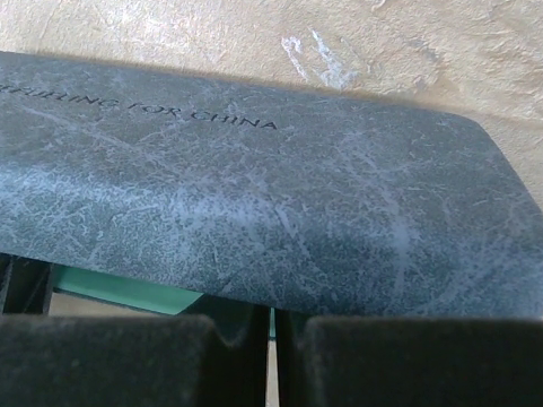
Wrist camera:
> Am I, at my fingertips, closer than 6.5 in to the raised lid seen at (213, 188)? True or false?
True
